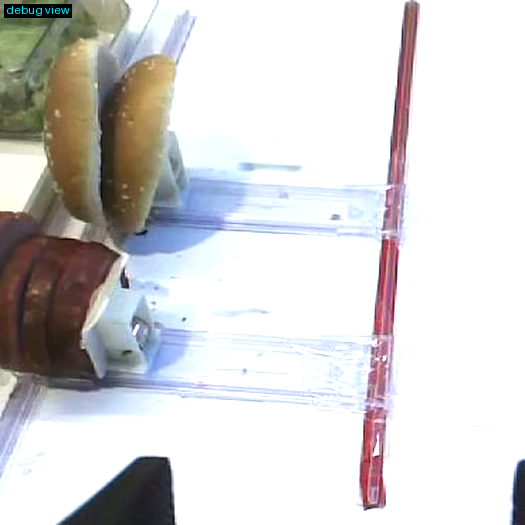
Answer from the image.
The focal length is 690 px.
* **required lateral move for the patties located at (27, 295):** Left
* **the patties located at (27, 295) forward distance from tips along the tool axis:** 17.9 centimeters
